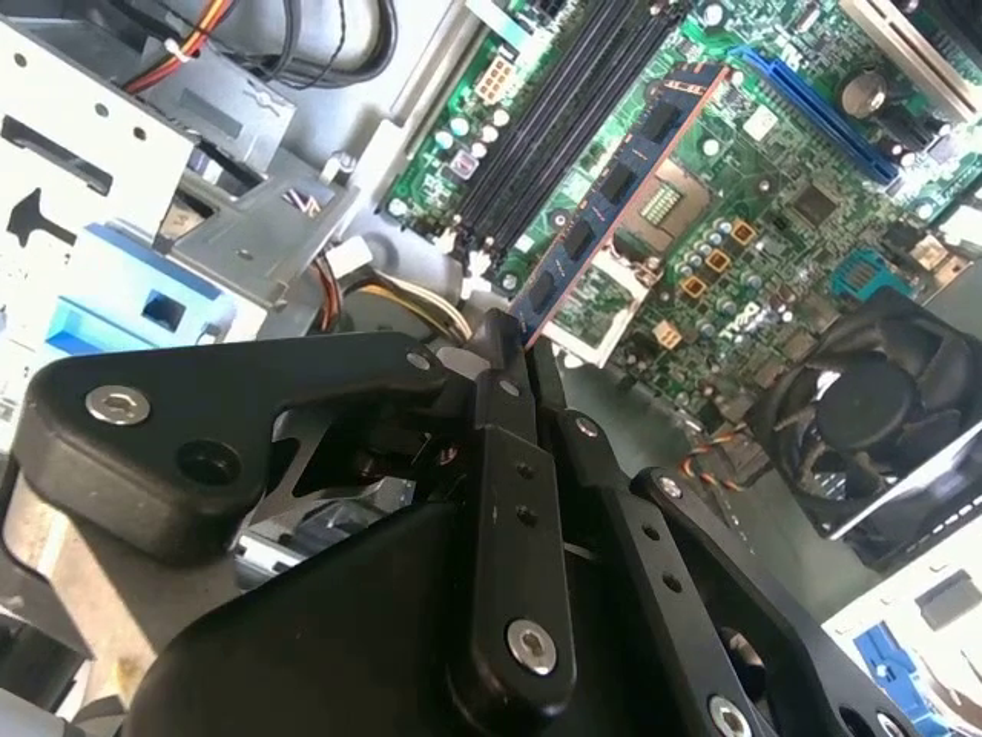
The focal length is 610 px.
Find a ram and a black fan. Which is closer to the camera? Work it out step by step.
Ram: pixel (614, 191), depth ≈ 14.7 cm
Black fan: pixel (875, 416), depth ≈ 25.3 cm
Compare the depths: 14.7 < 25.3
Closer: ram
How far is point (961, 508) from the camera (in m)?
0.224
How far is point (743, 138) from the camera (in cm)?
29.9
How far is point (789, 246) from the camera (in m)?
0.326
